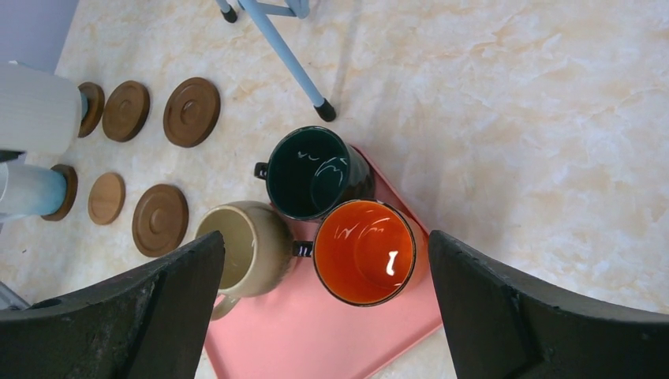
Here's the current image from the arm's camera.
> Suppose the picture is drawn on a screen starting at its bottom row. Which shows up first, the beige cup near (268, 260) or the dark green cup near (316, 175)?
the beige cup
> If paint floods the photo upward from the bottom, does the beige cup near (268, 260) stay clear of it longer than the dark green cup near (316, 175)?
no
